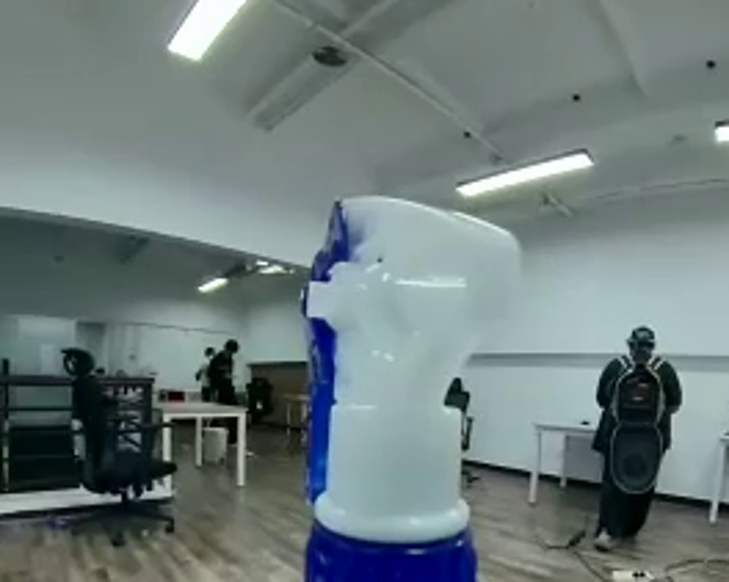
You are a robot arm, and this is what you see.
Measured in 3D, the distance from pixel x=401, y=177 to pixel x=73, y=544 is four hundred three centimetres.
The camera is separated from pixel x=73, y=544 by one hundred seventy-five centimetres.
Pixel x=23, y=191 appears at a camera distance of two hundred forty centimetres.
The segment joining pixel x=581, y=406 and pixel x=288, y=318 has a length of three hundred ninety-two centimetres.
